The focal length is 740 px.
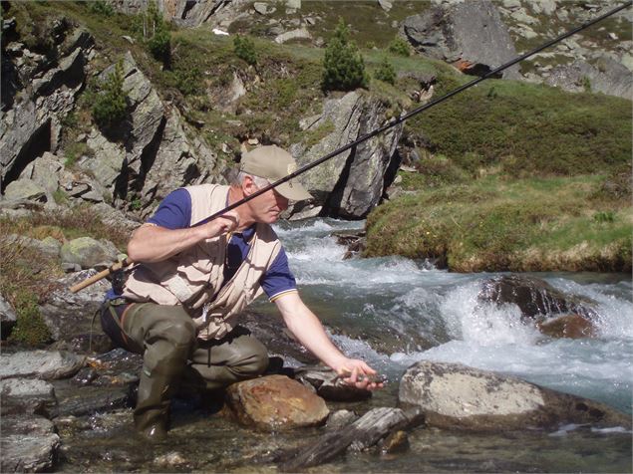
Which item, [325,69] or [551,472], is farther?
[325,69]

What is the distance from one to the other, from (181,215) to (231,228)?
19.6 inches

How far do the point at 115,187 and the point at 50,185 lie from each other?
4.04m

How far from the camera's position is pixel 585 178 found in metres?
25.6

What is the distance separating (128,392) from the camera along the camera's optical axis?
6652 mm

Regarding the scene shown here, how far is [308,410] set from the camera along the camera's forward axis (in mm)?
6152

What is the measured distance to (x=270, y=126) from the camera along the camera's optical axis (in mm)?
34125

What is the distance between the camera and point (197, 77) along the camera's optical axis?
114 feet

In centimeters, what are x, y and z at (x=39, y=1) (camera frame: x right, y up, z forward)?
(-956, 813, 2552)

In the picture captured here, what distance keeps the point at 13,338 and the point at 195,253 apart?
436cm

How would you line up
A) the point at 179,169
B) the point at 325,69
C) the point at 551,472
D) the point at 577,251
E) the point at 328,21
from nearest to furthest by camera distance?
the point at 551,472 < the point at 577,251 < the point at 179,169 < the point at 325,69 < the point at 328,21

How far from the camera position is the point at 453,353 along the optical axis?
9.80m

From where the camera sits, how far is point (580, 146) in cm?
3975

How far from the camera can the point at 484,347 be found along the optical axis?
404 inches

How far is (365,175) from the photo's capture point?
33000mm

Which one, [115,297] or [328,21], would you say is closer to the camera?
[115,297]

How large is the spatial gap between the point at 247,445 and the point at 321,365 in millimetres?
2402

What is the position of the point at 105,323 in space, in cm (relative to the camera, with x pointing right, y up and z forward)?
(-170, -69, 595)

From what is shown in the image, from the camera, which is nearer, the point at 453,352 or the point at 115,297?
the point at 115,297

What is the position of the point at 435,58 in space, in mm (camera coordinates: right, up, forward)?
(8557, 12907, 53375)

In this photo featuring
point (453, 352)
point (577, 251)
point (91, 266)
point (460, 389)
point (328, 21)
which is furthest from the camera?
point (328, 21)

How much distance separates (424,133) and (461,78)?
612cm

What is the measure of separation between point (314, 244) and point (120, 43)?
12.2 meters
